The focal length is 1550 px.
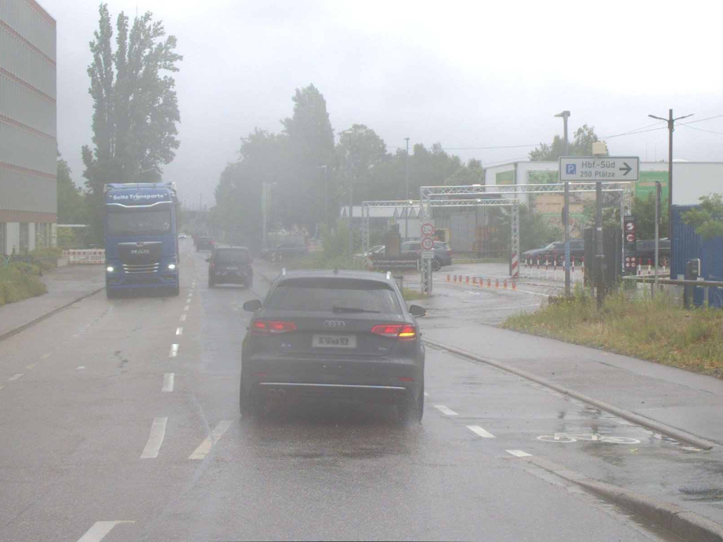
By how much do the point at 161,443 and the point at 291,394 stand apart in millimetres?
1698

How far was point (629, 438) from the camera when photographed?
1369cm

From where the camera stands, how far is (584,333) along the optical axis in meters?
27.6

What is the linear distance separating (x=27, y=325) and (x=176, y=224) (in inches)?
809

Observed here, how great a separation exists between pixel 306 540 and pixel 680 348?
15.1m

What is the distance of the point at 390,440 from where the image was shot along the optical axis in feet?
43.0

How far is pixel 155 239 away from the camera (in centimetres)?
5334

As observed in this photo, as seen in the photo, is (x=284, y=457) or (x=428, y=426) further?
(x=428, y=426)

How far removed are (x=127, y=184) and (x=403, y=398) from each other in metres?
43.7

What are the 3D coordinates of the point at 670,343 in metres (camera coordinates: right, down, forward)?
(4.71, 1.10, 23.73)

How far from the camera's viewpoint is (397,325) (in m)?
13.8

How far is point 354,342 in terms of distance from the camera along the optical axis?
13.8m

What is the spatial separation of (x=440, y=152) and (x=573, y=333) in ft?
16.7

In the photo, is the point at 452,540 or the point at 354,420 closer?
the point at 452,540

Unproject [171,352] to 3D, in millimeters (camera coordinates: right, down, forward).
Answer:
(-2919, 1246, 23776)

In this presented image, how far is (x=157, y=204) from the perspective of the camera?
5373cm

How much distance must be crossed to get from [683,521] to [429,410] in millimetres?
5154

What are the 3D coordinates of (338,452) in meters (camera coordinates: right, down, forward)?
(-0.18, 1.39, 12.00)

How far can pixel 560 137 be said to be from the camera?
30800 millimetres

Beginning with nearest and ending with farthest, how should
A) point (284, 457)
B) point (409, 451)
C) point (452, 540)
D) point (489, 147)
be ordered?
point (452, 540) < point (284, 457) < point (409, 451) < point (489, 147)

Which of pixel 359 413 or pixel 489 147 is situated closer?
pixel 359 413

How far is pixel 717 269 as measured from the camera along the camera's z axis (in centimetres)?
3237

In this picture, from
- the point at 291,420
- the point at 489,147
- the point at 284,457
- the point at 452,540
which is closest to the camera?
the point at 452,540
